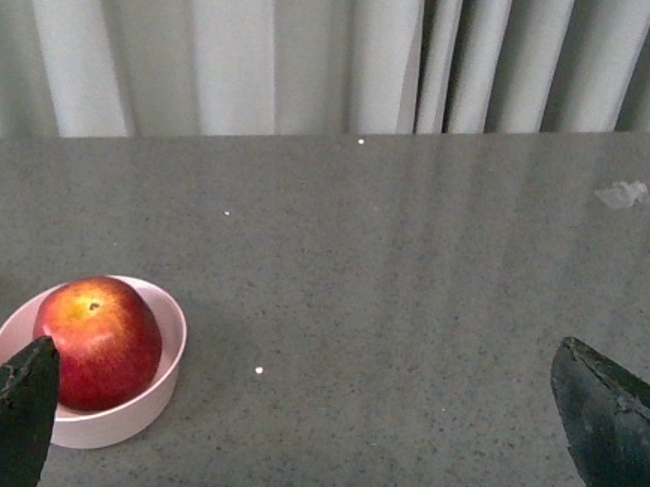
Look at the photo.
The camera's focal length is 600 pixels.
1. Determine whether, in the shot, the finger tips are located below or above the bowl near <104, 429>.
The finger tips appear above the bowl near <104, 429> in the shot.
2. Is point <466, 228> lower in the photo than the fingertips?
No.
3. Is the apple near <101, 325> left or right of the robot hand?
Left, as far as I can tell.
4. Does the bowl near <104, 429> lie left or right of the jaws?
The answer is left.
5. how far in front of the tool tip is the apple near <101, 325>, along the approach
The apple near <101, 325> is 19.2 cm ahead.
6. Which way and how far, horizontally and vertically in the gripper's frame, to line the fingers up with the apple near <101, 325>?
Move the gripper 9.9 cm left and 15.6 cm down.
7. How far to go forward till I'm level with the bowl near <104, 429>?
Estimated 16.3 cm.
